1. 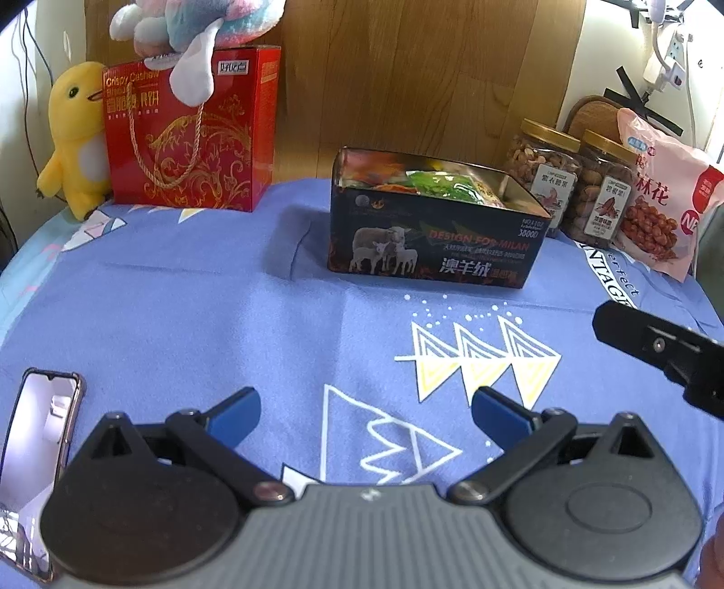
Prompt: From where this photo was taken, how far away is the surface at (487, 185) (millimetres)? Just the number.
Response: 374

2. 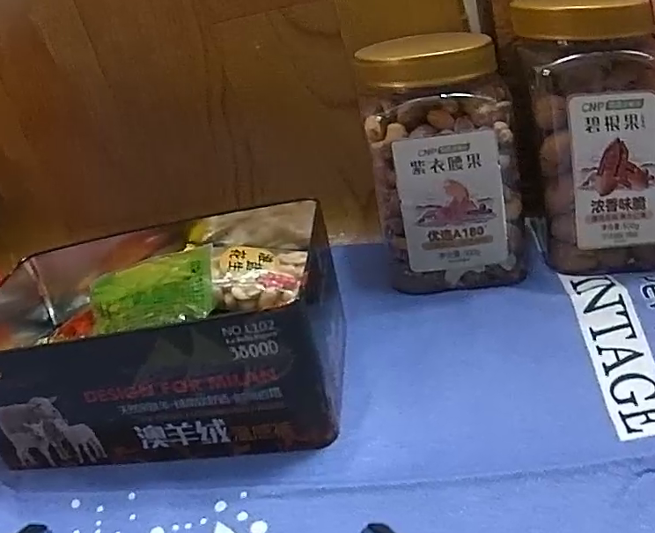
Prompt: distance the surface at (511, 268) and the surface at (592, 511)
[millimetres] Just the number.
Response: 196

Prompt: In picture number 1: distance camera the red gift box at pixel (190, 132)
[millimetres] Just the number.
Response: 296

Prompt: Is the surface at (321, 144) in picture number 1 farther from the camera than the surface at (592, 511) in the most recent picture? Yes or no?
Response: yes

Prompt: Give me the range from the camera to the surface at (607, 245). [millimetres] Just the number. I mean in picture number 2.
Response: 395

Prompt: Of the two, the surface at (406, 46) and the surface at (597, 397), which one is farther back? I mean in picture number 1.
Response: surface at (406, 46)

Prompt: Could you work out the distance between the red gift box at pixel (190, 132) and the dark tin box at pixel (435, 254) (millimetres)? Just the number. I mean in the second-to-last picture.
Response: 297

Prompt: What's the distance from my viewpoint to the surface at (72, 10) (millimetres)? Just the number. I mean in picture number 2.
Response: 440

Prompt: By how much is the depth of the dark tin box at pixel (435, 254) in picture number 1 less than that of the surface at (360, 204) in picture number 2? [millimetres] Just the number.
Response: 226

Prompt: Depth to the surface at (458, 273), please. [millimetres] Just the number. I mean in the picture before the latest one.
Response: 314

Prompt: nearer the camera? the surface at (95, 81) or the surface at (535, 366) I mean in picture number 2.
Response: surface at (535, 366)

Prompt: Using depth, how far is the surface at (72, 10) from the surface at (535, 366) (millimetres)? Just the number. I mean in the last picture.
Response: 396

